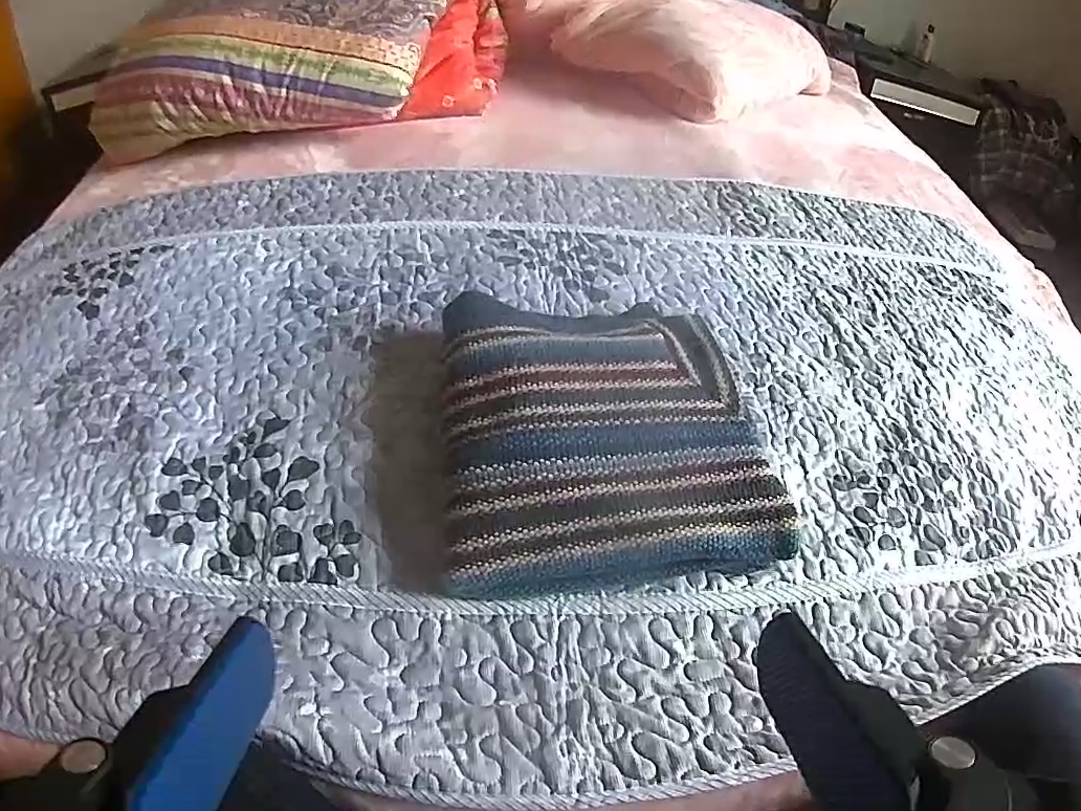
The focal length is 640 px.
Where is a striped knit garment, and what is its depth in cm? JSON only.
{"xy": [599, 443], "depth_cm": 39.0}
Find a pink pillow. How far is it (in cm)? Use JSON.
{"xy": [710, 56], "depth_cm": 79.8}
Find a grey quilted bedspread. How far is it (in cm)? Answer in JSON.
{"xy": [180, 420], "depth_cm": 46.8}
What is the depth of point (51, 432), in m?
0.46
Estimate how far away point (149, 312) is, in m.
0.56
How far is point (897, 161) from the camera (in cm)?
89.7
